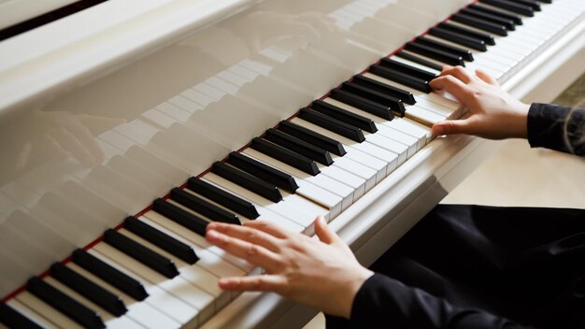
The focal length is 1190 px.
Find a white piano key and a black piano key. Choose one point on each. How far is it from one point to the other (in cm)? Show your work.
White piano key: pixel (263, 202), depth ≈ 135.7 cm
Black piano key: pixel (88, 289), depth ≈ 122.6 cm
Gap in the image plane ≈ 19.7 cm
Depth gap = 135.7 − 122.6 = 13.1 cm
Distance = √(gap in the image plane² + depth gap²) = √(19.7² + 13.1²) = 23.7 cm
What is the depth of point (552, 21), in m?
1.804
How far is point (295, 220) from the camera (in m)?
1.324
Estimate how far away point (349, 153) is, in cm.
144.1
